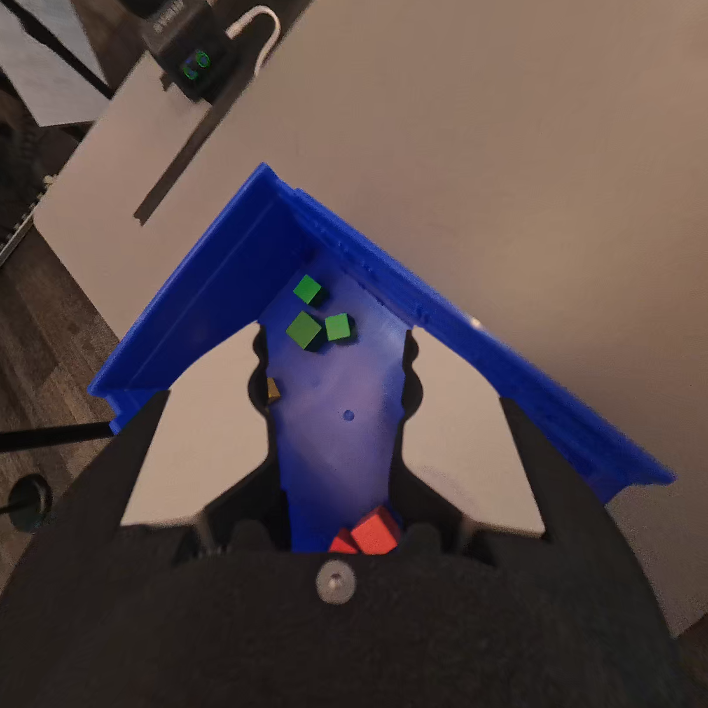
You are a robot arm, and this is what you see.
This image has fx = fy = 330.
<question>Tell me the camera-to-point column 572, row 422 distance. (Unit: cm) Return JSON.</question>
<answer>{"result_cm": 17.6}</answer>
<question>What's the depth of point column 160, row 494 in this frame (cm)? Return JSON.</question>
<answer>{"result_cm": 6.3}</answer>
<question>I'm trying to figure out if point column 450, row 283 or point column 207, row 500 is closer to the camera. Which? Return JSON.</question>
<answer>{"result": "point column 207, row 500"}</answer>
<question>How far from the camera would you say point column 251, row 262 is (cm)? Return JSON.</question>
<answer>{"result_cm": 27.0}</answer>
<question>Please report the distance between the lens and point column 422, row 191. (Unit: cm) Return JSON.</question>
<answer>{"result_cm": 29.7}</answer>
